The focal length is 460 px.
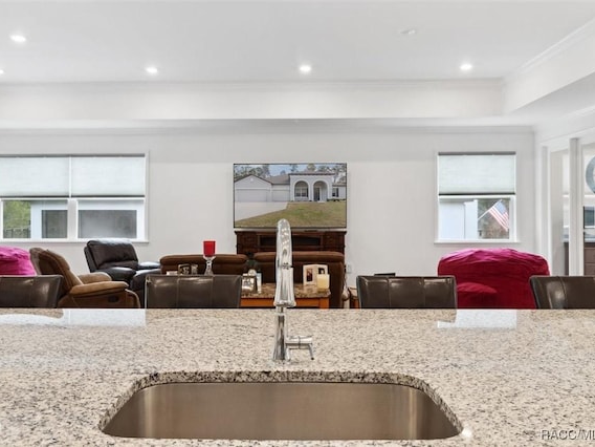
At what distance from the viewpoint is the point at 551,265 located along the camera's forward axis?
6.25m

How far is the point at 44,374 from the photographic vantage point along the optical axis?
92cm

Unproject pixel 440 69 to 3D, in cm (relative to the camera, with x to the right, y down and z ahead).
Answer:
(161, -173, 524)

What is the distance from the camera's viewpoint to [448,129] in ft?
21.6

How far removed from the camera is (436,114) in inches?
228

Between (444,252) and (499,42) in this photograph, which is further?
(444,252)

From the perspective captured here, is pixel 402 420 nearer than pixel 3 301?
Yes

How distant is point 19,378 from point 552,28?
4.70 metres

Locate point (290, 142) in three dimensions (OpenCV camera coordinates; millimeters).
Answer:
(-100, -1161, 6586)

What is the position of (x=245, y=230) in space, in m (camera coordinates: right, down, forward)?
(-0.74, 0.10, 6.52)

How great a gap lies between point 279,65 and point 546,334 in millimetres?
4408

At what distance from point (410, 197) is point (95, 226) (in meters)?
4.63

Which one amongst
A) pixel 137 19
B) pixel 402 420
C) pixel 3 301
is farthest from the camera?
pixel 137 19

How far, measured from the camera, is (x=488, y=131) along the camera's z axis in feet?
21.8

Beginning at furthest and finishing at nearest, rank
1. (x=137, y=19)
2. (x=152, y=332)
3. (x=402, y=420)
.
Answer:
(x=137, y=19)
(x=152, y=332)
(x=402, y=420)

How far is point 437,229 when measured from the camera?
6650mm

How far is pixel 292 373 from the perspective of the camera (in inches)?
37.4

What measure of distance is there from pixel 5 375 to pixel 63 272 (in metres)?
2.81

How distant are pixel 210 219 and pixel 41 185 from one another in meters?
2.56

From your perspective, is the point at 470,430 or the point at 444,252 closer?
the point at 470,430

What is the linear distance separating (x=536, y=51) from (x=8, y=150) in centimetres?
694

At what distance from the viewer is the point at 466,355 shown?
3.51 feet

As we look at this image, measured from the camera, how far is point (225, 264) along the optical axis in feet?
13.0
